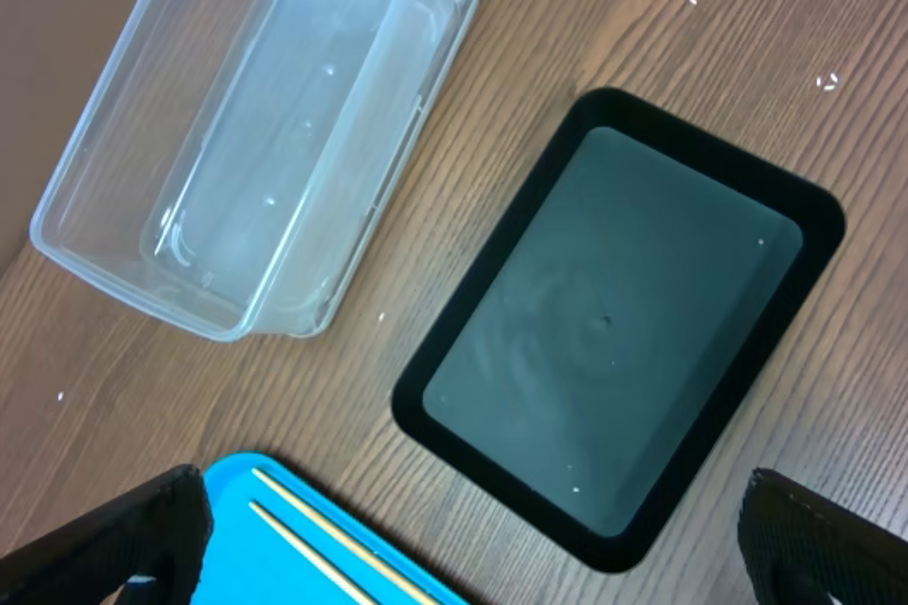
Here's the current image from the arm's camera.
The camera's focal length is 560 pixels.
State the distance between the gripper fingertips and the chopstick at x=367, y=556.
roughly 342 mm
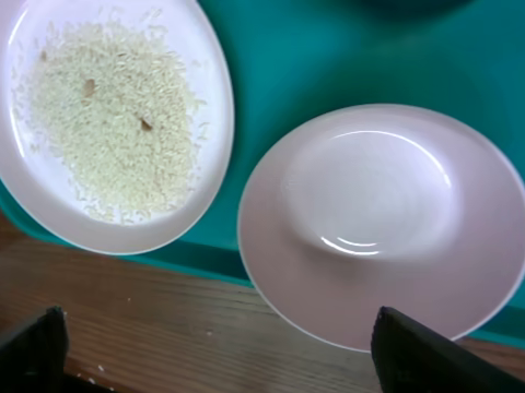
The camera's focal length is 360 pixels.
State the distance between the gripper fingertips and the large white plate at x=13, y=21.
roughly 230 mm
